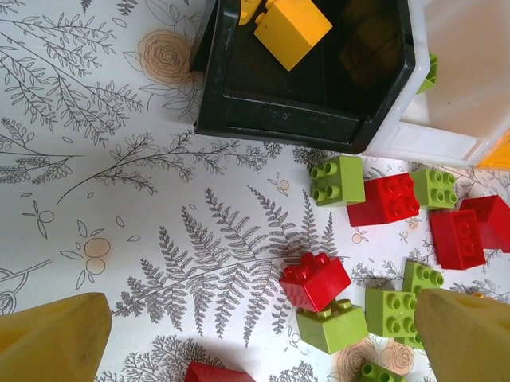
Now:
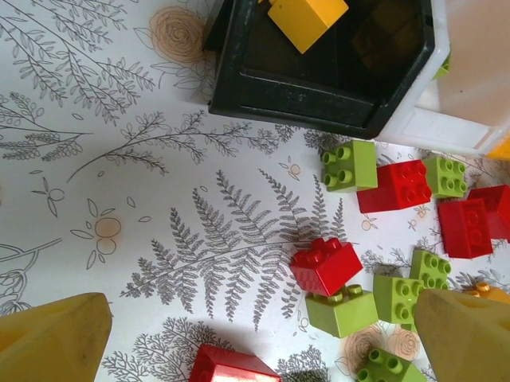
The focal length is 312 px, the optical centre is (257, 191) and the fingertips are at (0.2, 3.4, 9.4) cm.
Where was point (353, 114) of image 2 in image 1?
[339, 130]
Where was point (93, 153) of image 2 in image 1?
[83, 174]
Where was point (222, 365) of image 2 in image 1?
out of view
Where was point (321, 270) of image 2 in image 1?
[309, 285]
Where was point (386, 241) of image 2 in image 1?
[377, 254]
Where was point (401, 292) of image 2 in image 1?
[392, 305]
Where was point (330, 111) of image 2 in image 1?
[315, 128]
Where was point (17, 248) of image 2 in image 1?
[7, 271]
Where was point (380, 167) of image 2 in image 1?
[368, 181]
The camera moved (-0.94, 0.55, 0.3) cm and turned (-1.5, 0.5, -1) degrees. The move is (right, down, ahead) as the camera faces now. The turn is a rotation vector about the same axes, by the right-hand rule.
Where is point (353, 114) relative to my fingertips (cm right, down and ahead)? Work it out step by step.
Match in image 1: (339, 130)
Lens distortion: small
Without the rotation = (339, 130) rotated by (1.5, -0.5, 1) degrees = (338, 123)
Disparity in x = 338 - 353 = -15 px
Pixels from centre = 338 - 257 = 81 px
Depth = (focal length * move right - pixels from centre * move ahead) / disparity = (312 * (-0.94) - 81 * 0.3) / (-15) = (-293.28 - 24.3) / (-15) = -317.58 / (-15) = 21.2 cm
Right of the camera = (x - centre x) * depth / focal length = (353 - 257) * 21.2 / 312 = 6.5 cm
Down from the camera = (y - centre y) * depth / focal length = (114 - 191) * 21.2 / 312 = -5.2 cm
From the fingertips = (right, down, depth) - fingertips = (6.5, -5.2, 21.2) - (0.2, 3.4, 9.4) = (6.3, -8.6, 11.8) cm
Is that point where the fingertips would close? no
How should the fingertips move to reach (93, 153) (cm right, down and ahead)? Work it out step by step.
Match in image 1: (83, 174)
Lens distortion: small
Without the rotation = (83, 174) rotated by (1.5, -0.5, 1) degrees = (79, 163)
Disparity in x = 79 - 93 = -14 px
Pixels from centre = 79 - 257 = -178 px
Depth = (focal length * move right - pixels from centre * move ahead) / disparity = (312 * (-0.94) - (-178) * 0.3) / (-14) = (-293.28 - (-53.4)) / (-14) = -239.88 / (-14) = 17.1 cm
Right of the camera = (x - centre x) * depth / focal length = (93 - 257) * 17.1 / 312 = -9.0 cm
Down from the camera = (y - centre y) * depth / focal length = (153 - 191) * 17.1 / 312 = -2.1 cm
From the fingertips = (right, down, depth) - fingertips = (-9.0, -2.1, 17.1) - (0.2, 3.4, 9.4) = (-9.2, -5.5, 7.7) cm
Is that point where the fingertips would close? no
